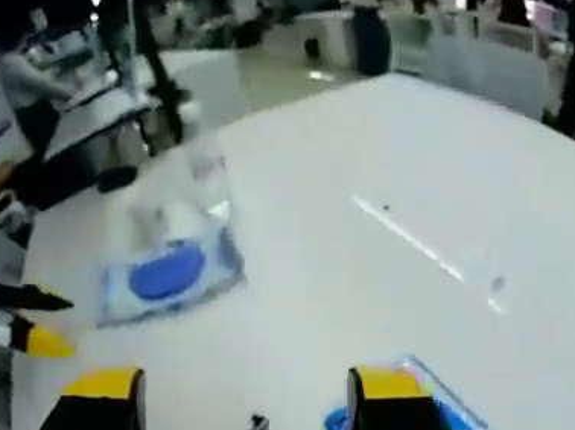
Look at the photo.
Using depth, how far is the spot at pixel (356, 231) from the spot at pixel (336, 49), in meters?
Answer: 4.26 m
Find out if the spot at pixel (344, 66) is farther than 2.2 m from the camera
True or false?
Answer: true
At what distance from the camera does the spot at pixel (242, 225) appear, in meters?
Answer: 0.48 m
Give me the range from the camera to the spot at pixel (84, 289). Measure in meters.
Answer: 0.41 m
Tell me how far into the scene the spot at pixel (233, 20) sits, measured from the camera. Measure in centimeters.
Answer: 461 cm
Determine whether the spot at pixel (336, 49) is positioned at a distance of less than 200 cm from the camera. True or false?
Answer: false
